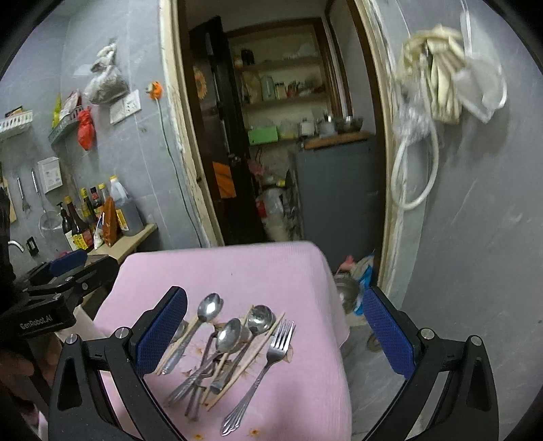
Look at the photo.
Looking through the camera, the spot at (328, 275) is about 41.3 centimetres away.
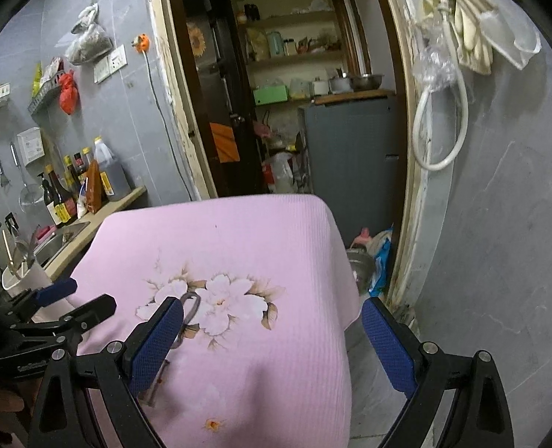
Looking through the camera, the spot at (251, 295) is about 24.5 centimetres away.
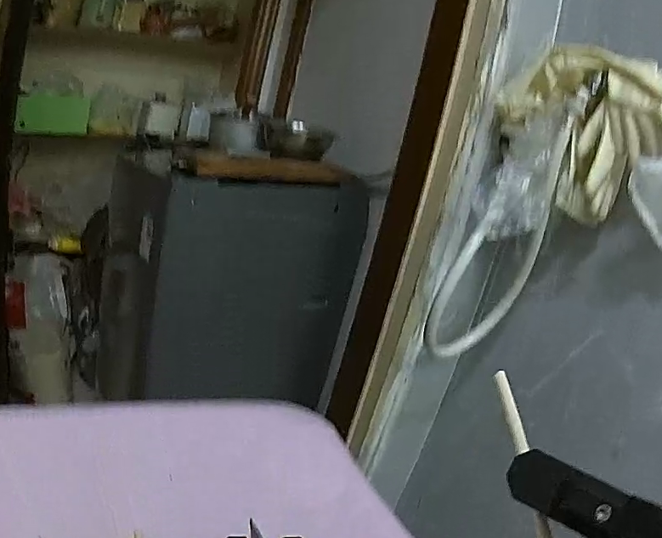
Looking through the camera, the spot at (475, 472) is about 87.4 centimetres away.
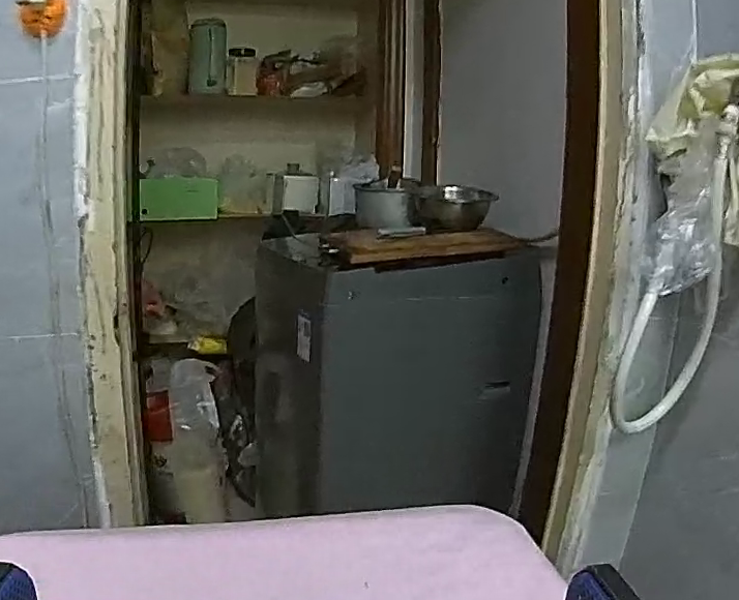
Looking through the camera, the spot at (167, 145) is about 195.0 centimetres away.
